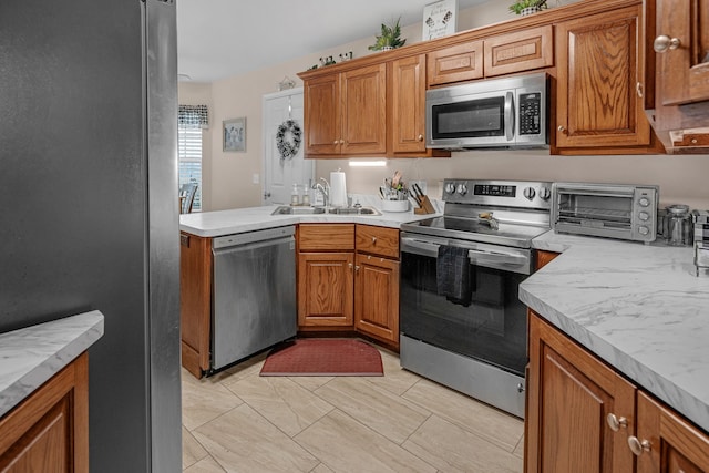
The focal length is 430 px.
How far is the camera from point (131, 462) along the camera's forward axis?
3.50ft

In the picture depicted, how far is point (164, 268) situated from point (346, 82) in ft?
8.49

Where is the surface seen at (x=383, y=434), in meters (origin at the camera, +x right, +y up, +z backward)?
(0.14, -0.93, -2.03)

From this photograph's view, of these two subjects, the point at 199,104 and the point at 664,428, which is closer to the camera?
the point at 664,428

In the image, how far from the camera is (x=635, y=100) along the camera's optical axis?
204cm

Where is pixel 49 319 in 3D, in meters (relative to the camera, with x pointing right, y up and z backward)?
(-0.61, -0.17, -0.87)

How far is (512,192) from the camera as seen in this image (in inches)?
105

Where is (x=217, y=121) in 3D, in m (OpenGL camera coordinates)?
(-1.78, 1.50, -5.60)

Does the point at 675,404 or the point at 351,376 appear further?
the point at 351,376

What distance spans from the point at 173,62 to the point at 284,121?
142 inches

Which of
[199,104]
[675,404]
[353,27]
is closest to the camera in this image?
[675,404]

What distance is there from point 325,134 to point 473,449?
251cm

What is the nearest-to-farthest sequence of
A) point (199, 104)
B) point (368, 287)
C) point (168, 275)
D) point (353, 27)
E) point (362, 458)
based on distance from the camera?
point (168, 275) → point (362, 458) → point (368, 287) → point (353, 27) → point (199, 104)

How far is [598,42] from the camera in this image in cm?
213

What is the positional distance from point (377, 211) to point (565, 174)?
55.7 inches

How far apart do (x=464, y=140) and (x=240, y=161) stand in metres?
3.38

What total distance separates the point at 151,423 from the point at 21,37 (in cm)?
91

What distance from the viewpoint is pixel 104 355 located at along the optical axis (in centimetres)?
100

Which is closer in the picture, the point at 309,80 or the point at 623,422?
the point at 623,422

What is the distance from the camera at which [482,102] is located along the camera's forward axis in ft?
8.24

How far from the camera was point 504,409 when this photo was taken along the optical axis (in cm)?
221

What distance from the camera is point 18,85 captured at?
80 cm

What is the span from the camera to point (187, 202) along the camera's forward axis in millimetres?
5551
